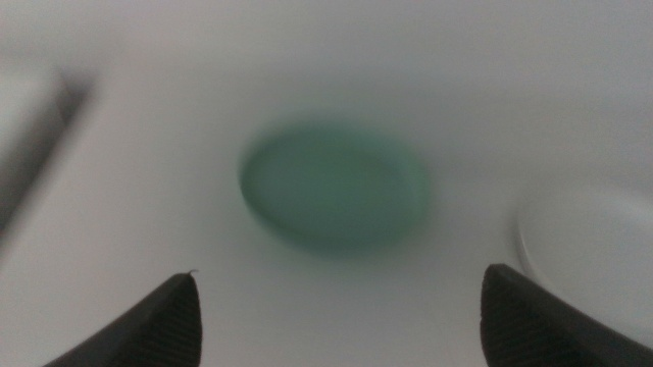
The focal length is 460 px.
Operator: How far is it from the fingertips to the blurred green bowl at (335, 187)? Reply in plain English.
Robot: The blurred green bowl at (335, 187) is located 37.7 cm from the end effector's fingertips.
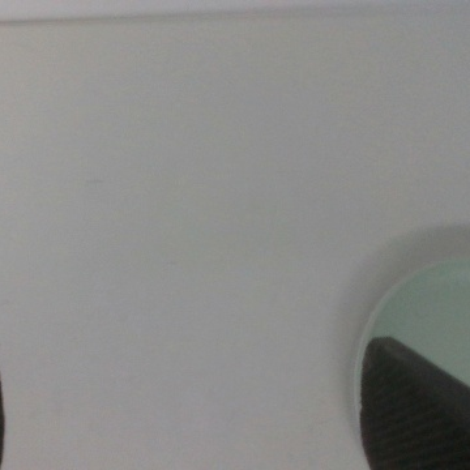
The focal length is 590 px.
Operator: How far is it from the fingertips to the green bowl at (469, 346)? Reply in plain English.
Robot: The green bowl at (469, 346) is located 36.7 cm from the end effector's fingertips.
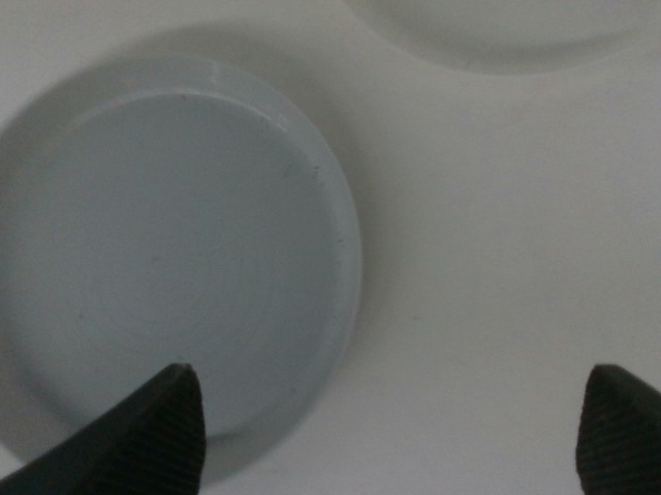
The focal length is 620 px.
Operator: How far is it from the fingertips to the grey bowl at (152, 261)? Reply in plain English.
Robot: The grey bowl at (152, 261) is located 18.4 cm from the end effector's fingertips.
